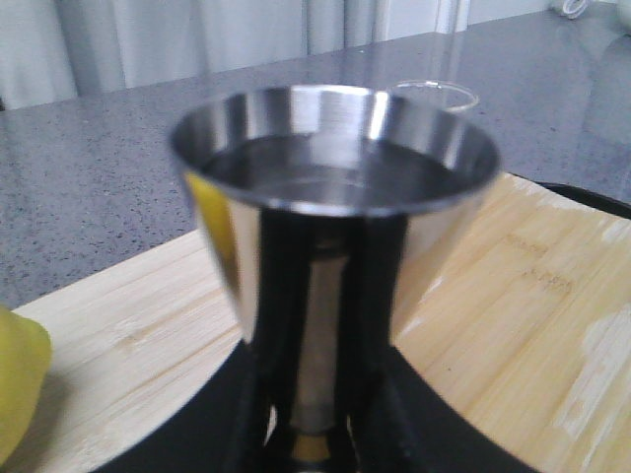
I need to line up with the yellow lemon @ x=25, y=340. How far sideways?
left 0.08 metres
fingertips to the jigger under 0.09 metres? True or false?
true
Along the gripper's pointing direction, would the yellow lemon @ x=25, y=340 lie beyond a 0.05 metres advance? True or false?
false
